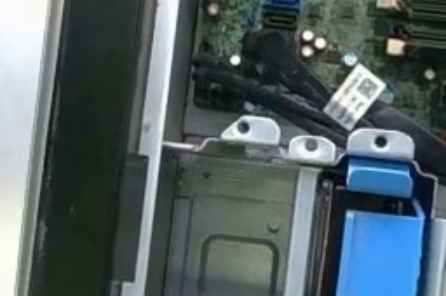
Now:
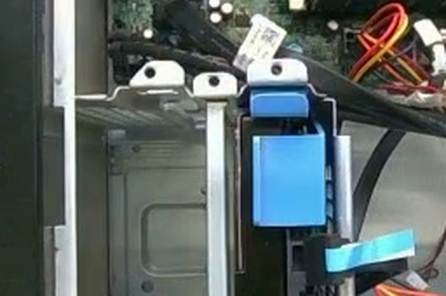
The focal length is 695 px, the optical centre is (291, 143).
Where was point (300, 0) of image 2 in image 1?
[399, 46]
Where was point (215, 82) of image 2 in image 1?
[312, 147]
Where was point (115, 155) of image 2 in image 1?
[184, 178]
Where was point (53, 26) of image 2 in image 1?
[148, 68]
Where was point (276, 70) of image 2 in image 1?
[380, 142]
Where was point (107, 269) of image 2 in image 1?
[161, 295]
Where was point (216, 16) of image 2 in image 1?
[308, 50]
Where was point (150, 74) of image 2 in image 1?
[244, 128]
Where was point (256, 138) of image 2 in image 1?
[350, 213]
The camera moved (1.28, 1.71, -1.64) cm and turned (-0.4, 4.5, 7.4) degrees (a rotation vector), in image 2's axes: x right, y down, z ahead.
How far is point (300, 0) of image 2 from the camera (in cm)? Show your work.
In image 1: (399, 46)
Lens distortion: small
With the camera's turn undone = (399, 46) rotated by (0.4, -4.5, -7.4) degrees = (330, 32)
Parallax in y = 32 - 0 = 32 px
Pixels from centre = 32 - 143 = -111 px
Depth = (focal length * move down - pixels from centre * move ahead) / parallax = (695 * 1.71 - (-111) * (-1.64)) / 32 = (1188.45 - 182.04) / 32 = 1006.41 / 32 = 31.5 cm
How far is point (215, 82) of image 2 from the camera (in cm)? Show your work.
In image 1: (312, 147)
Lens distortion: small
With the camera's turn undone = (312, 147) rotated by (0.4, -4.5, -7.4) degrees = (258, 143)
Parallax in y = 143 - 82 = 61 px
Pixels from centre = 143 - 143 = 0 px
Depth = (focal length * move down - pixels from centre * move ahead) / parallax = (695 * 1.71 - 0 * (-1.64)) / 61 = (1188.45 - 0) / 61 = 1188.45 / 61 = 19.5 cm
